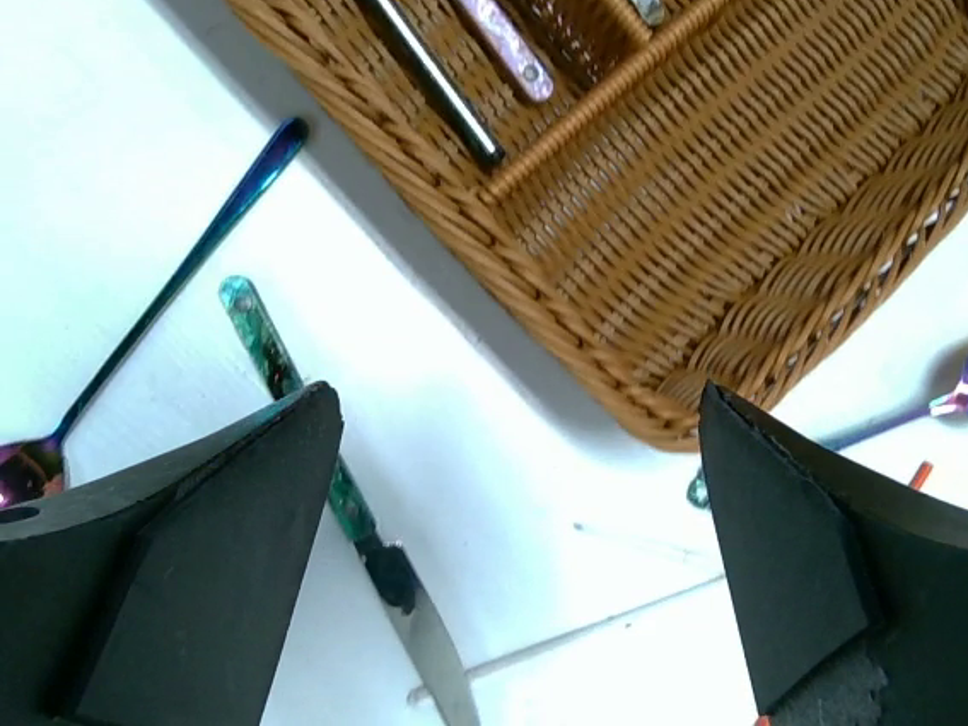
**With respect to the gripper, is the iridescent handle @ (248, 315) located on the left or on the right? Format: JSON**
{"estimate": "left"}

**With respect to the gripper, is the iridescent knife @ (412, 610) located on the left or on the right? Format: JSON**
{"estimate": "left"}

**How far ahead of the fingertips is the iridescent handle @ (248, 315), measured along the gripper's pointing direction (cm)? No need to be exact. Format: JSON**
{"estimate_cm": 9}

